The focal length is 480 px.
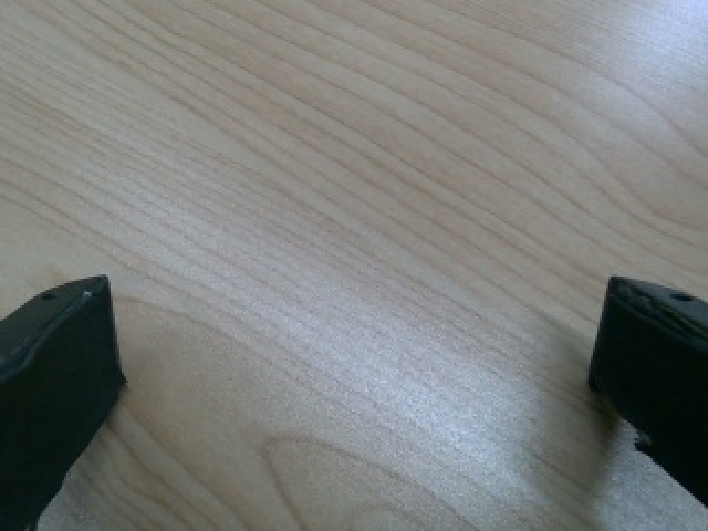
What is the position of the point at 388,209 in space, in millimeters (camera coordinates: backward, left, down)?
(-115, -8, -13)

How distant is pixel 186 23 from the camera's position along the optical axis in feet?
0.459

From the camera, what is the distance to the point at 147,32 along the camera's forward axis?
137 millimetres

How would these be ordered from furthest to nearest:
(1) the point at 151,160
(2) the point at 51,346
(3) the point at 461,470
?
(1) the point at 151,160, (3) the point at 461,470, (2) the point at 51,346

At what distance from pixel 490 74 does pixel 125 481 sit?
0.438 feet

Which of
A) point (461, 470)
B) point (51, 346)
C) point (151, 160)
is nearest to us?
point (51, 346)

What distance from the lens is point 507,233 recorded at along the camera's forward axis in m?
0.115

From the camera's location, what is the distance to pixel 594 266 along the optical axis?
0.113 m

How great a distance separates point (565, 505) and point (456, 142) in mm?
84

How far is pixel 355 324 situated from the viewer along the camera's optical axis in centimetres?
10.2

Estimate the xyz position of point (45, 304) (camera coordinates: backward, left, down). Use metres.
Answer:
(-0.069, 0.047, 0.006)

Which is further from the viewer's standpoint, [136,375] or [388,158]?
[388,158]

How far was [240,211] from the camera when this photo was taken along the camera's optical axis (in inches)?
4.40

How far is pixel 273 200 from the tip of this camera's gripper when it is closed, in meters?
0.029

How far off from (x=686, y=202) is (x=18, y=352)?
14.1 cm

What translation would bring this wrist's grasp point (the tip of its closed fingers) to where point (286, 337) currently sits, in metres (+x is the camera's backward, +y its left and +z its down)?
(0.014, 0.013, 0.008)

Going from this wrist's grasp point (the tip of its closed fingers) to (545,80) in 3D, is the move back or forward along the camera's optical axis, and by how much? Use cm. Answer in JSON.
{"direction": "forward", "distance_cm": 2.5}

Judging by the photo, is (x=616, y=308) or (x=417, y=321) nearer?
(x=616, y=308)

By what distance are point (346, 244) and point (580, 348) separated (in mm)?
54

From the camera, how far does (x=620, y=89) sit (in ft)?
0.454

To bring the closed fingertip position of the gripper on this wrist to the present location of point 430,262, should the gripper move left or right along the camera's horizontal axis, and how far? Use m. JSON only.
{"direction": "right", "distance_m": 0.018}

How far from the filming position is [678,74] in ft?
0.468

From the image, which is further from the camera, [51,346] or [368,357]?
[368,357]

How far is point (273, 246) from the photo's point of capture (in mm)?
108

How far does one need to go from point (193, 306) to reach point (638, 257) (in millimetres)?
100

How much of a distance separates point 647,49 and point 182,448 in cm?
16.2

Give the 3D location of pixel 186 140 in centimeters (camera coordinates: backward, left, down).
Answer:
(-12.0, 4.3, -3.2)
